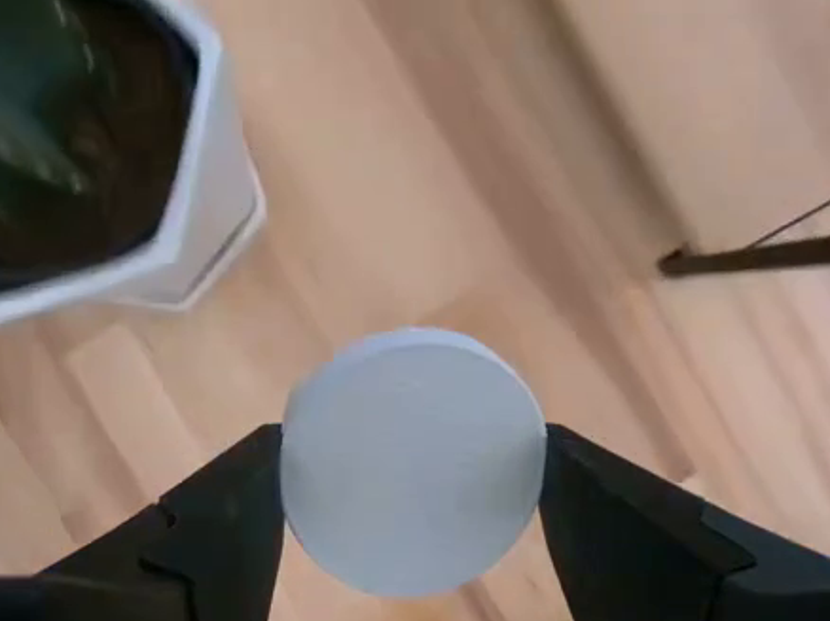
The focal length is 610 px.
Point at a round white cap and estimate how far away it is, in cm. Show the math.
Location: (412, 453)
Edge pixels: (413, 330), (413, 595)
Size in pixels = 595 − 330 = 265 px
Physical size ≈ 4.6 cm
Distance = focal length × physical size / size in pixels = 610 × 4.6 / 265 = 10.6 cm
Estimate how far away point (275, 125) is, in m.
0.335
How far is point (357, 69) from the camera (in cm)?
33.2
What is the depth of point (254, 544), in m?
0.080
